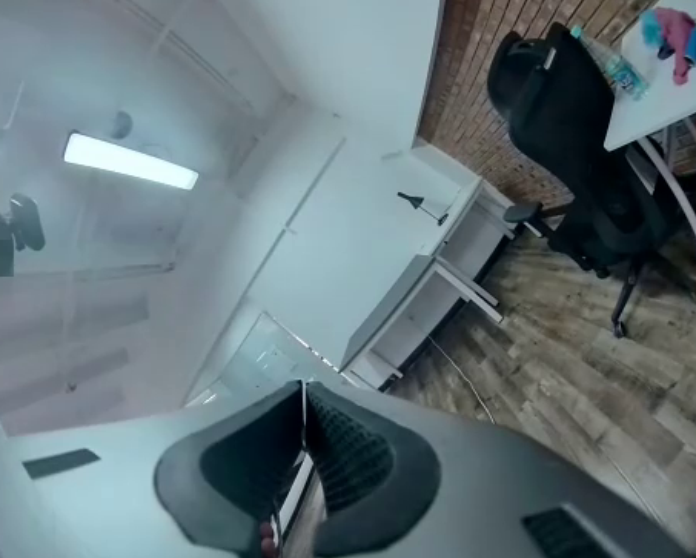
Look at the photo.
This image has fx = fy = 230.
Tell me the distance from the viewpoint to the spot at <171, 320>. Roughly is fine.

It's about 280 centimeters away.

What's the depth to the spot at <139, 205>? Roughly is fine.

172 centimeters.

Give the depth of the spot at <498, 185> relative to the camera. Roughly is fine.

Roughly 183 centimeters.

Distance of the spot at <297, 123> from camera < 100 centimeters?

no

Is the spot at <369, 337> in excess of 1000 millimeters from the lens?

yes

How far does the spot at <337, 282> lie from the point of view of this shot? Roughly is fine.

About 243 centimeters from the camera.

